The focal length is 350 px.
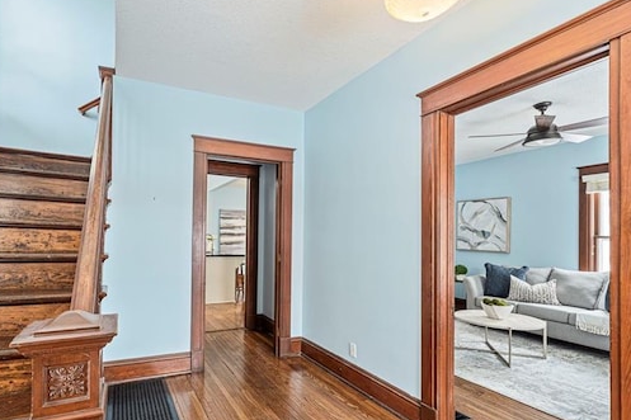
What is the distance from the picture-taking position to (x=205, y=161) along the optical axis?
335 centimetres

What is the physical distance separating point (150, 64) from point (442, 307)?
2.85 metres

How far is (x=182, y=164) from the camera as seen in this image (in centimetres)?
325

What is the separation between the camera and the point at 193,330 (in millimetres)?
3143

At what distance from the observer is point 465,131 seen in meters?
4.70

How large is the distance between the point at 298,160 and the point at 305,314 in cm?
167

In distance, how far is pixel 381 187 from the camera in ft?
9.18

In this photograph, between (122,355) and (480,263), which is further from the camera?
(480,263)

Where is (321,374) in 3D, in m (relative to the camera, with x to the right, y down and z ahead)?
(0.05, 1.51, 3.13)

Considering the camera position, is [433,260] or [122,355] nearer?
[433,260]

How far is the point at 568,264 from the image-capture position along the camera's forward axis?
533 cm

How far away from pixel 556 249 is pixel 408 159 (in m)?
4.21

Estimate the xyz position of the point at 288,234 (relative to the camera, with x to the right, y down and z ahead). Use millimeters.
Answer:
(-300, 266, 3746)

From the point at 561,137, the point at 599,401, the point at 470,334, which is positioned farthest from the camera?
the point at 470,334

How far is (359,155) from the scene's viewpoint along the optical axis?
3.05m

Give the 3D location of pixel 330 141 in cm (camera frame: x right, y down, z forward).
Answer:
(13, -65, 346)

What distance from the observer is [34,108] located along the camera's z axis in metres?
3.59

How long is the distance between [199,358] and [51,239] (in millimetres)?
1695

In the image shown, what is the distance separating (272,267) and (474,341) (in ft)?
8.48

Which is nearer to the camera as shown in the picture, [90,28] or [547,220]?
[90,28]

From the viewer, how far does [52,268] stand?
190 centimetres

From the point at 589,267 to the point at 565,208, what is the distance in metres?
0.87

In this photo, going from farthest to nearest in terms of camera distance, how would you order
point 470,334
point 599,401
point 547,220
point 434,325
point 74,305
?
1. point 547,220
2. point 470,334
3. point 599,401
4. point 434,325
5. point 74,305
